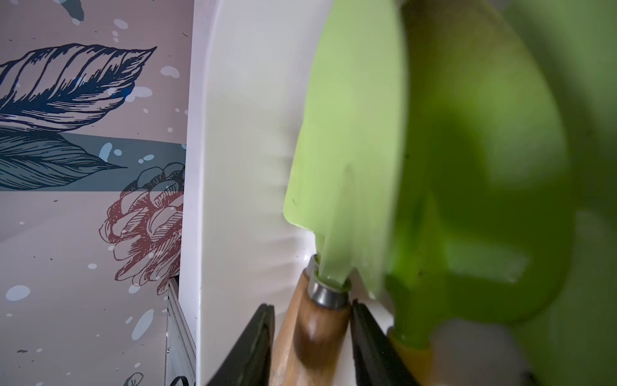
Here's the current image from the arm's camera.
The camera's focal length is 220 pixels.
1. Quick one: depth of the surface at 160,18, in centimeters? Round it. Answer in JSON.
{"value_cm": 33}
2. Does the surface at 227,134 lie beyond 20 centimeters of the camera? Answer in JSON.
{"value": false}
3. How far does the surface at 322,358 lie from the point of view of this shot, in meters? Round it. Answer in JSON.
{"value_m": 0.09}
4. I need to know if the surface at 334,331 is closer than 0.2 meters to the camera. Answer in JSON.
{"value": true}
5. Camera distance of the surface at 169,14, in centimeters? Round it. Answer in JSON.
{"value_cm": 33}
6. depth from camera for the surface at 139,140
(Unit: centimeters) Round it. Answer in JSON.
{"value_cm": 35}
